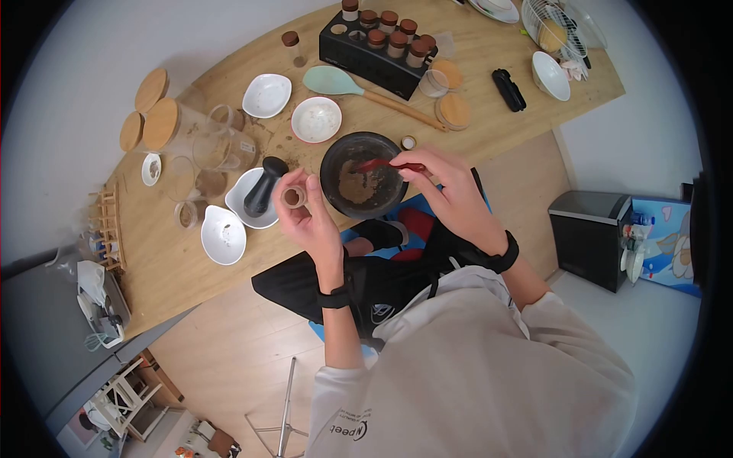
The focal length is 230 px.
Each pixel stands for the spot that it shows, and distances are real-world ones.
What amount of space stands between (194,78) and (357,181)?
0.502 metres

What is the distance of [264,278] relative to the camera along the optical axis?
624 mm

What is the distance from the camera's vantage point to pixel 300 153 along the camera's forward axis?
16.99 inches

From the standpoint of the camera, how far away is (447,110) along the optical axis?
39.0cm

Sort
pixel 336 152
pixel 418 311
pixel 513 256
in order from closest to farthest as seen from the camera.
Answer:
pixel 513 256
pixel 336 152
pixel 418 311

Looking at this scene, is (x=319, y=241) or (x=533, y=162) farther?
(x=533, y=162)

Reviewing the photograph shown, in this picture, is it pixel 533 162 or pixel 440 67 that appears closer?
pixel 440 67

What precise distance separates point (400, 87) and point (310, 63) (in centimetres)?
19.8

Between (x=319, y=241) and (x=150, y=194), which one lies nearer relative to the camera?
(x=319, y=241)

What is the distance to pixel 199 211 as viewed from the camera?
42.3cm

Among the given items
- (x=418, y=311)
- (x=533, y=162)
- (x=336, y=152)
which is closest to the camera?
(x=336, y=152)

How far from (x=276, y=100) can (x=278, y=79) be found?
0.152ft

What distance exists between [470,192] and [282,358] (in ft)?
4.955

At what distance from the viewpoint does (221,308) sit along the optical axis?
132.0 cm

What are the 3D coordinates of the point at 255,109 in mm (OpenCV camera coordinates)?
(-193, -250, 408)

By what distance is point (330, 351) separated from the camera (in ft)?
1.180

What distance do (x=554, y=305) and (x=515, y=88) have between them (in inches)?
18.62

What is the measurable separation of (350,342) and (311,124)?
1.322 feet

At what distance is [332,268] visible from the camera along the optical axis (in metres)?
0.322

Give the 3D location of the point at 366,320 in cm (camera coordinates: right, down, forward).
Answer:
(3.8, 20.6, 51.3)

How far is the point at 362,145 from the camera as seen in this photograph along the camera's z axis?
0.365 m

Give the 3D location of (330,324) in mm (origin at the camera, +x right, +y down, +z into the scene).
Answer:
(-30, 147, 350)

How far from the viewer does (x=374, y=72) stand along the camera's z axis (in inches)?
14.55
